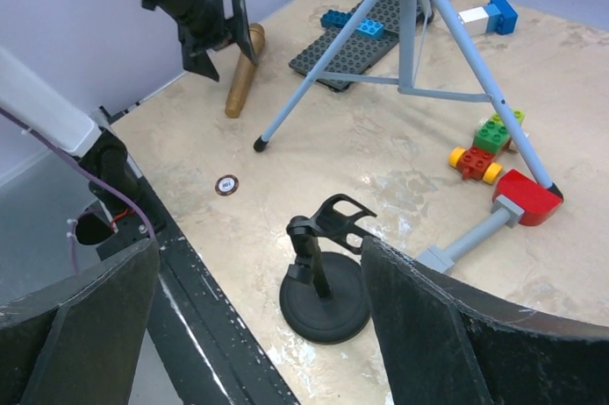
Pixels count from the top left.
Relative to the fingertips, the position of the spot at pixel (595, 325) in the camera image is lower.
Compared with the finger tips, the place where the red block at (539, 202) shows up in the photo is higher.
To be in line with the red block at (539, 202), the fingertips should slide 32 centimetres right.
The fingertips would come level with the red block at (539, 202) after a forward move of 21 centimetres.
